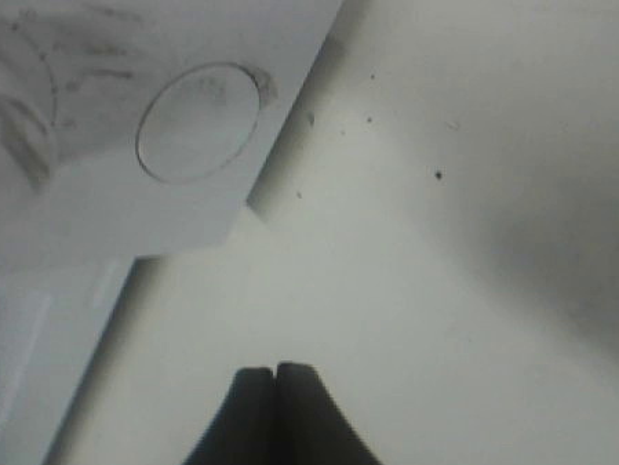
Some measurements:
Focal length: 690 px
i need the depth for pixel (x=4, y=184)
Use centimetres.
12.4 cm
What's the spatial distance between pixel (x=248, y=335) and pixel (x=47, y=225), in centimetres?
9.4 cm
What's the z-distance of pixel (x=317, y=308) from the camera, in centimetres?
21.1 cm
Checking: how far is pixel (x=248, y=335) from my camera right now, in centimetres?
23.5 cm
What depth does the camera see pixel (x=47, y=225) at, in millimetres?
160 mm
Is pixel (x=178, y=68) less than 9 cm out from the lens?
Nope
